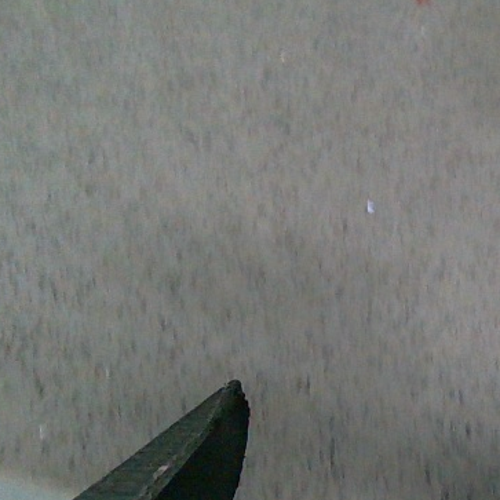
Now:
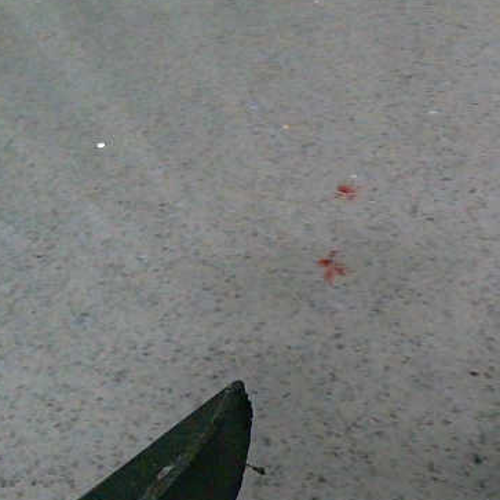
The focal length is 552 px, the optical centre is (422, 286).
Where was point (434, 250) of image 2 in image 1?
[494, 7]
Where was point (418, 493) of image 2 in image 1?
[463, 109]
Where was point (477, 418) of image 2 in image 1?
out of view
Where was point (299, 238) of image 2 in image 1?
out of view
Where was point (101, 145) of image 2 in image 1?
out of view
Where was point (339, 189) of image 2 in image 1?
out of view
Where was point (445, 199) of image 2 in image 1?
out of view
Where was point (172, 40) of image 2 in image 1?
out of view
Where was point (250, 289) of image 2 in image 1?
out of view
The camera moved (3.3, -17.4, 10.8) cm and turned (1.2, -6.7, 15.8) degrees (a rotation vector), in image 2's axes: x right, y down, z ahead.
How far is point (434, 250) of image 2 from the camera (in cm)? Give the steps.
Match in image 1: (494, 7)
Lens distortion: small
Without the rotation = (494, 7) rotated by (-1.2, 6.7, -15.8) degrees = (481, 0)
Parallax in y = 0 - 250 = -250 px
Pixels from centre = 0 - 286 = -286 px
Depth = (focal length * move down - pixels from centre * move ahead) / parallax = (552 * (-17.4) - (-286) * 10.8) / (-250) = (-9604.8 - (-3088.8)) / (-250) = -6516 / (-250) = 26.1 cm
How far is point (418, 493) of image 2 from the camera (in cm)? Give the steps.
Match in image 1: (463, 109)
Lens distortion: small
Without the rotation = (463, 109) rotated by (-1.2, 6.7, -15.8) degrees = (479, 106)
Parallax in y = 106 - 493 = -387 px
Pixels from centre = 106 - 286 = -180 px
Depth = (focal length * move down - pixels from centre * move ahead) / parallax = (552 * (-17.4) - (-180) * 10.8) / (-387) = (-9604.8 - (-1944)) / (-387) = -7660.8 / (-387) = 19.8 cm
